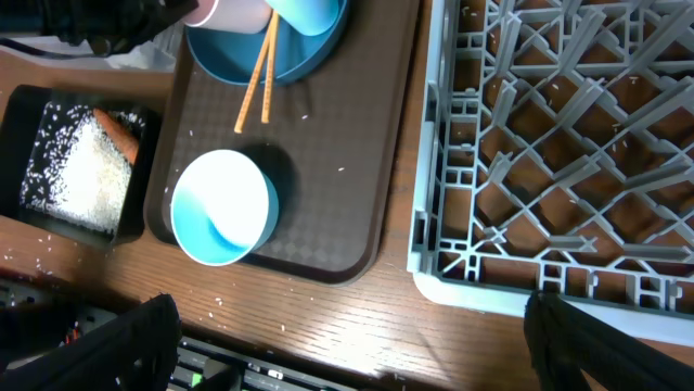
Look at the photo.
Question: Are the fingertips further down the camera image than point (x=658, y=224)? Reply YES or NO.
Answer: YES

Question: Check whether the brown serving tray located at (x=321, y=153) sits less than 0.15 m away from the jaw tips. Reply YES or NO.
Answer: NO

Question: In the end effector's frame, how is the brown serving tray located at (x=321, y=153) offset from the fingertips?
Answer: left: 0.026 m; down: 0.049 m; forward: 0.297 m

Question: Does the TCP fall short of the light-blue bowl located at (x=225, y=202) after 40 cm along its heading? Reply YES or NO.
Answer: NO

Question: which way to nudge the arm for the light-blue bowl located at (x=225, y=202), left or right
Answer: left

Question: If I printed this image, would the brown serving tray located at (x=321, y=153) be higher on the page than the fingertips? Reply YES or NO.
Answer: YES

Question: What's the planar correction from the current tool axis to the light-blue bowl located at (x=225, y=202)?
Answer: left: 0.139 m; down: 0.107 m

